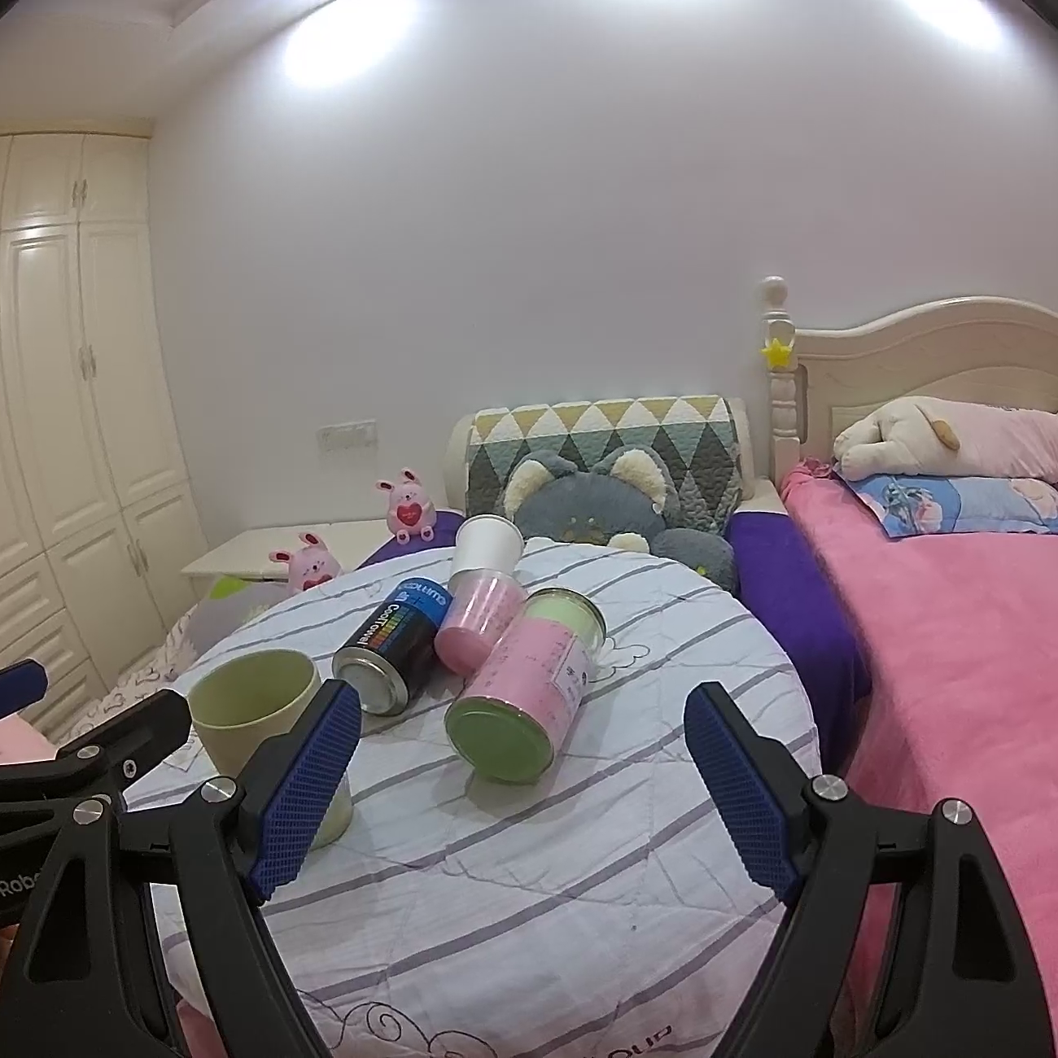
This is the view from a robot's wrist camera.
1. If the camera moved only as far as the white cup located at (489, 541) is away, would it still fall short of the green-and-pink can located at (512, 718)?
no
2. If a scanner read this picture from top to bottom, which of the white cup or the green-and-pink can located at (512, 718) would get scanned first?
the white cup
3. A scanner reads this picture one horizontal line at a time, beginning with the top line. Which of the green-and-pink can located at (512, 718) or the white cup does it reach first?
the white cup
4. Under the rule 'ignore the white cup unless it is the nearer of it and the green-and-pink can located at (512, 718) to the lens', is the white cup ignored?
yes
